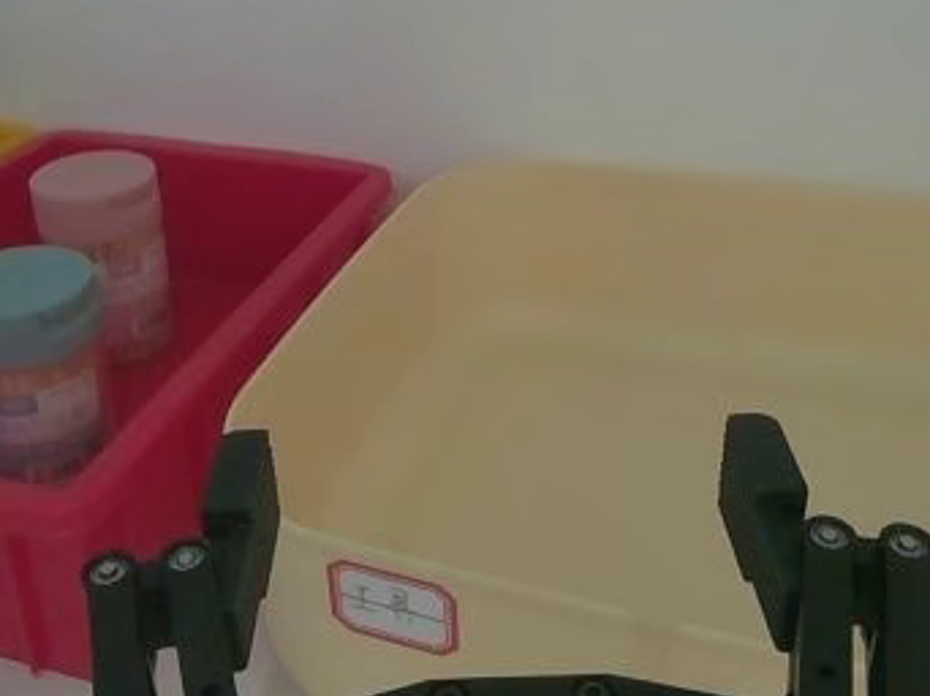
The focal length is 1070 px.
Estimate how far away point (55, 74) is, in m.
0.52
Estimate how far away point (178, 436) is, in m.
0.31
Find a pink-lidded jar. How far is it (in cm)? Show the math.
Pixel: (99, 197)
Edges: (90, 154), (113, 357)
Apparent size = √((113 − 90)² + (357 − 154)²) = 204 px
Physical size ≈ 8.4 cm
Distance = focal length × physical size ÷ apparent size = 1070 × 8.4 ÷ 204 = 44.1 cm
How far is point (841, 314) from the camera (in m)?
0.45
